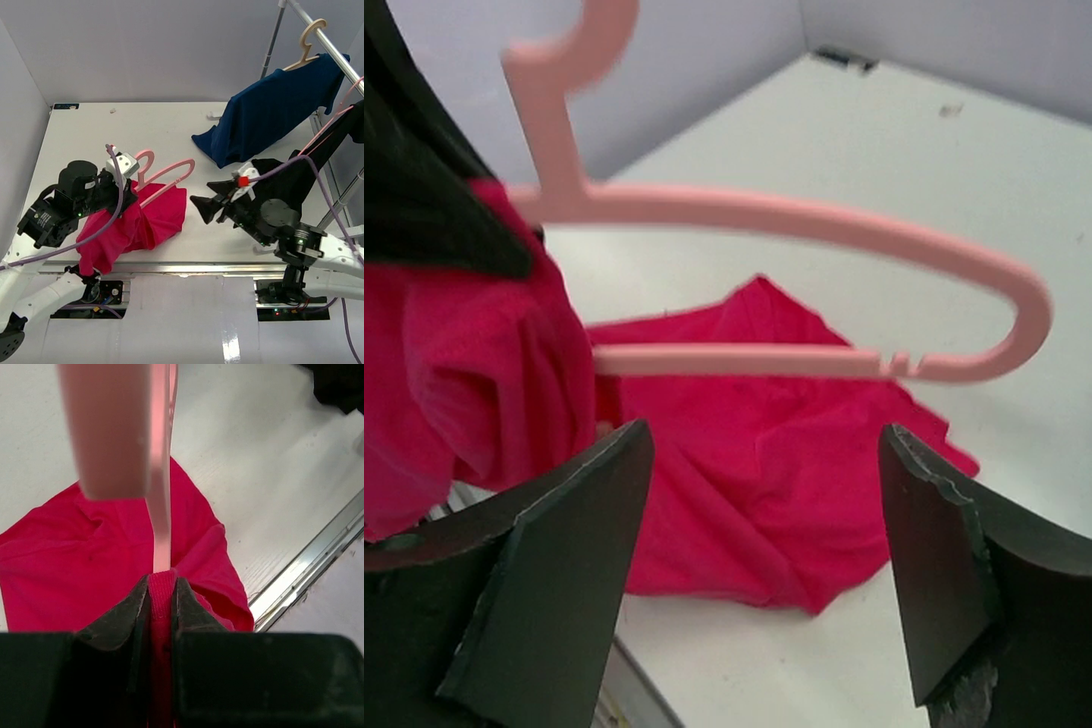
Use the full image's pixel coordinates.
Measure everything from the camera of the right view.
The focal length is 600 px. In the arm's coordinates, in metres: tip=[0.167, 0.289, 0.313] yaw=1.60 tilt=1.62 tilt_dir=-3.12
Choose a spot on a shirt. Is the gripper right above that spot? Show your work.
Shirt: pixel (759, 469)
Where the gripper would land: (857, 711)
Offset right in the image ≈ -0.057 m
Offset up in the image ≈ 0.148 m
Image right, in the arm's axes = (cos(yaw), sin(yaw)) = (cos(1.60), sin(1.60)) = (-0.029, 1.000)
Image up, in the arm's axes = (-sin(yaw), cos(yaw)) = (-1.000, -0.029)
Move = offset right × image right + offset up × image up = -0.057 × (-0.029, 1.000) + 0.148 × (-1.000, -0.029) = (-0.146, -0.061) m
Target = tip + move = (0.167, 0.289) + (-0.146, -0.061) = (0.021, 0.228) m
Distance to move = √((-0.146)² + (-0.061)²) = 0.158 m
Lined up (within 0.02 m)? 0.158 ≥ 0.02, so no
